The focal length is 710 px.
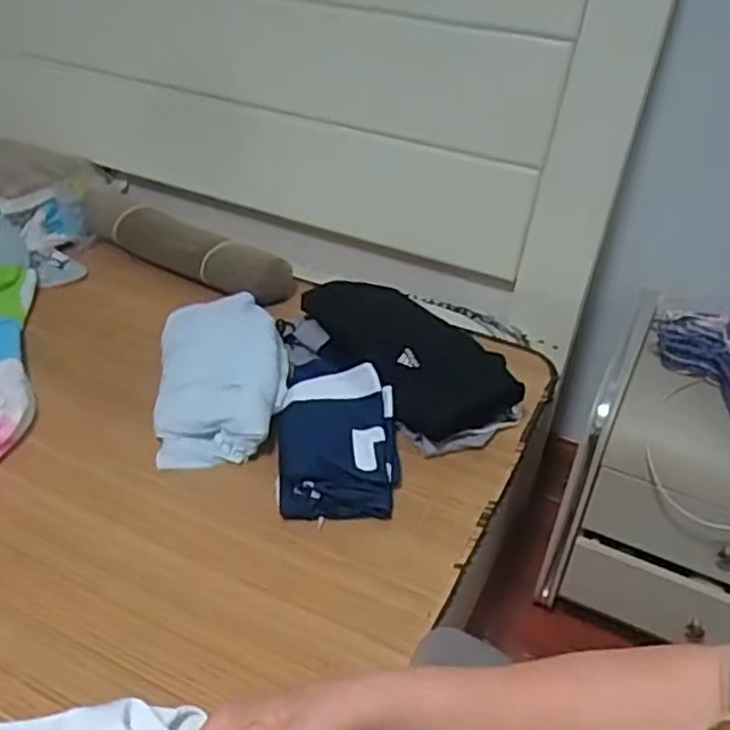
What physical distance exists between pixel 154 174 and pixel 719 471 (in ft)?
4.821

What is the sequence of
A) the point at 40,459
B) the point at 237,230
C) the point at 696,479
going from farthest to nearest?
the point at 237,230, the point at 696,479, the point at 40,459

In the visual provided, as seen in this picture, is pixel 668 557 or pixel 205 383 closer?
pixel 205 383

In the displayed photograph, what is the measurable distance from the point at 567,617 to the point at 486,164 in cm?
80.7

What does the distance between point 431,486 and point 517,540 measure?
70.6 centimetres

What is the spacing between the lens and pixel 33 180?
4.841 ft

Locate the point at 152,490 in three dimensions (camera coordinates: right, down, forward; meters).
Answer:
(-0.268, 0.159, 0.897)

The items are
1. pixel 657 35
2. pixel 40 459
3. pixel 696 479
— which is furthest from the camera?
pixel 657 35

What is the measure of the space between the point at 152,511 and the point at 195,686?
0.825 ft

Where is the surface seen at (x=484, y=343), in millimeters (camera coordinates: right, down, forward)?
(204, -36, 1209)

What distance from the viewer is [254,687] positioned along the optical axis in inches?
26.54

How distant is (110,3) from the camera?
1.348 metres

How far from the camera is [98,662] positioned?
69.1 cm

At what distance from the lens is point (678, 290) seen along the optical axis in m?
1.496

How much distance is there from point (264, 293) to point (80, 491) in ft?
1.620

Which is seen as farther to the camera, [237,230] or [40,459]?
[237,230]

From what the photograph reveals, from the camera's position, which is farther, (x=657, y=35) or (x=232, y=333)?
(x=657, y=35)

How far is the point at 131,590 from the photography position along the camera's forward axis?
76.1 cm

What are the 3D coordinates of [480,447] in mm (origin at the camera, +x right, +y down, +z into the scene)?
(163, 116, 1003)

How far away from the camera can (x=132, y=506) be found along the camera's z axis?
0.867 metres

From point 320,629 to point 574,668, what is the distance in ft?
1.285

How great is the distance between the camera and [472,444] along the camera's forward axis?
999 millimetres

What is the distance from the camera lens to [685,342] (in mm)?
1105
